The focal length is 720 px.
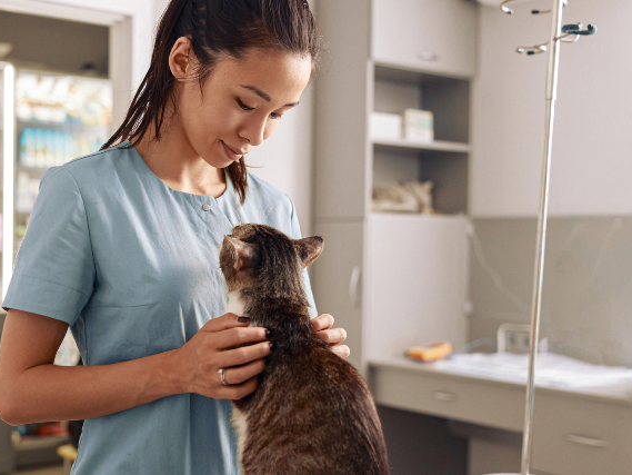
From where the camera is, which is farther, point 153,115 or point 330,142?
point 330,142

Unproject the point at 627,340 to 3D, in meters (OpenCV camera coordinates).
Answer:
(1.21, 0.40, 2.85)

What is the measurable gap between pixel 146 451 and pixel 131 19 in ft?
7.68

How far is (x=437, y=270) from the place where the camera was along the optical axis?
3.34 meters

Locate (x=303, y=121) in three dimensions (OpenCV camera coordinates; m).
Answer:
(-0.06, -0.54, 3.35)

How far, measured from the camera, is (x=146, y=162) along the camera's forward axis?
35.9 inches

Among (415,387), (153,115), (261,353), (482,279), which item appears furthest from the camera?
(482,279)

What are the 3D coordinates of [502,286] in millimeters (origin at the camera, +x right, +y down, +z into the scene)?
(855, 225, 3329)

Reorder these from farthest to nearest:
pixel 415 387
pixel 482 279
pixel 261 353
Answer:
pixel 482 279 → pixel 415 387 → pixel 261 353

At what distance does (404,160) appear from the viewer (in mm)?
3493

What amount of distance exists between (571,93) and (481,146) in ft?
1.66

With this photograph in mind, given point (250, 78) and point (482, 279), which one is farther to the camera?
point (482, 279)

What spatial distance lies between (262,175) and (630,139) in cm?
149

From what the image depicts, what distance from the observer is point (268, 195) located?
105 cm

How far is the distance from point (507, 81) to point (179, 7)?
2670 millimetres

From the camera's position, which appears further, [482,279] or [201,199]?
[482,279]

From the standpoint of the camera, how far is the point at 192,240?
90cm

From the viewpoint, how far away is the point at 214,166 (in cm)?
92

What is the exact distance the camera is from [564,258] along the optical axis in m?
3.08

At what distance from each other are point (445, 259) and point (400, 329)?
0.43 meters

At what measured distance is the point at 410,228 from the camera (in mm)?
3212

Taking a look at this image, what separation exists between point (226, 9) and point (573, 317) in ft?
8.42

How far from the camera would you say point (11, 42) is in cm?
417
